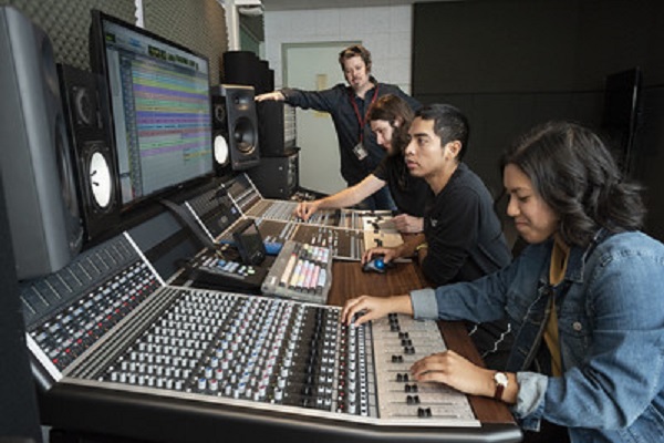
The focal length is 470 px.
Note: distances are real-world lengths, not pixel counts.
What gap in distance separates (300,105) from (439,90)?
2568 mm

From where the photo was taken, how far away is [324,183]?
537 cm

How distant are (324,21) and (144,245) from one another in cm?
444

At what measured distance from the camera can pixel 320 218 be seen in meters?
1.98

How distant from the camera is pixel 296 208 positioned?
80.1 inches

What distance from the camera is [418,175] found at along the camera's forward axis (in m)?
1.67

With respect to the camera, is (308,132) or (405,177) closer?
(405,177)

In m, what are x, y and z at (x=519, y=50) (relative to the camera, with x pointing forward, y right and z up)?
(4.70, 1.87, 1.71)

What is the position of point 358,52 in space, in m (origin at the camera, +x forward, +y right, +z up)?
(2.75, 0.15, 0.99)

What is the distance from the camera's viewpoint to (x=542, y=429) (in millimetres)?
1061

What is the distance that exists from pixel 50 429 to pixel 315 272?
65cm

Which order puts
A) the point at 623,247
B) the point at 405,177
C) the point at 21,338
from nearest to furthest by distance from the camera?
the point at 21,338 < the point at 623,247 < the point at 405,177

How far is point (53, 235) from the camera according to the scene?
2.11ft

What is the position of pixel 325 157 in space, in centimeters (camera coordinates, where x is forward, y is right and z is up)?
(529, -7, 71)

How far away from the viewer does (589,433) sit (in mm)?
869

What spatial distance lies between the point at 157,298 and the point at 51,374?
0.31 metres

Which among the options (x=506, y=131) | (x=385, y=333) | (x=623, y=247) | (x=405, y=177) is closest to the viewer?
(x=623, y=247)

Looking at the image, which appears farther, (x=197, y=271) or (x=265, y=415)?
(x=197, y=271)

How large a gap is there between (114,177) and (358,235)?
3.28 ft

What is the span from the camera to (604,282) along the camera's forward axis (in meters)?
0.80

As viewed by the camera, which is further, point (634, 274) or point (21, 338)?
point (634, 274)

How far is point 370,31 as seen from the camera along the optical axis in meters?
4.91

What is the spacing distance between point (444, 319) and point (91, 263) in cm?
75
